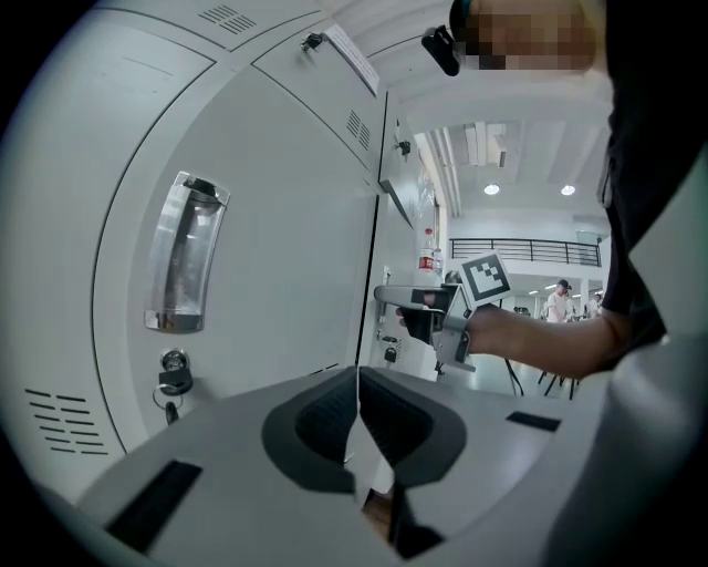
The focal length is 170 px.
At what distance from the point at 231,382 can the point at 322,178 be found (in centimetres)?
24.9

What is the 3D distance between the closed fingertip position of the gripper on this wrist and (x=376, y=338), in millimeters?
206

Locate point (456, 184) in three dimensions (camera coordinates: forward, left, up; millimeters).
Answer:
(4630, -3390, 3329)

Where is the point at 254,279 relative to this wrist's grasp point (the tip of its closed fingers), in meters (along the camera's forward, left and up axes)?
(0.028, 0.099, 0.057)

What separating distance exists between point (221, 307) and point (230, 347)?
0.117 feet

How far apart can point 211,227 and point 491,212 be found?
7532 millimetres

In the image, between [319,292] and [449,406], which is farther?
[319,292]

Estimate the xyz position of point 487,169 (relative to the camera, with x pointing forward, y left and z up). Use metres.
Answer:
(3.776, -4.092, 3.522)

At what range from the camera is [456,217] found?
5549mm

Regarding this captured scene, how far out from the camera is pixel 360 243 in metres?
0.276

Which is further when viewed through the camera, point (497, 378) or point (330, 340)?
point (497, 378)

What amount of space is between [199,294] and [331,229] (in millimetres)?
166

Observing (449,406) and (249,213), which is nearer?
(449,406)

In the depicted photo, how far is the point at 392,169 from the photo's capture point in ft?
1.086

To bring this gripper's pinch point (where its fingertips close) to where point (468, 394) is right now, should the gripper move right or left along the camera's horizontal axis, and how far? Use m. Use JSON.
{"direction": "right", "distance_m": 0.042}

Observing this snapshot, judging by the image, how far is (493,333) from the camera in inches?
7.22

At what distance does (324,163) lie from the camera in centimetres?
19.6

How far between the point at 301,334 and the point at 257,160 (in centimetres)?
19.1

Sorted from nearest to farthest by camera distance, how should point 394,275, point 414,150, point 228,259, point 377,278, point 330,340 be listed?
point 228,259 → point 330,340 → point 377,278 → point 394,275 → point 414,150

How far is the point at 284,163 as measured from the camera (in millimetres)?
149

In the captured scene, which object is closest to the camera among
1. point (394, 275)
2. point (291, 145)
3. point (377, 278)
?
point (291, 145)

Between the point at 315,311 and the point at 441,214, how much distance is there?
676.7 cm

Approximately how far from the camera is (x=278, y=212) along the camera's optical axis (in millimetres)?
152

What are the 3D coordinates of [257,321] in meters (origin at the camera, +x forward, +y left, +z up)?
(0.140, 0.091, -0.036)

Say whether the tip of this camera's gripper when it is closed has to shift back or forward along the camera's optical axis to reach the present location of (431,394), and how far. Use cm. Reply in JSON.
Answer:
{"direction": "back", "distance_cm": 4.5}

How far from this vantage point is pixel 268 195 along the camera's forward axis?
5.52 inches

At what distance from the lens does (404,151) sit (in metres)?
0.333
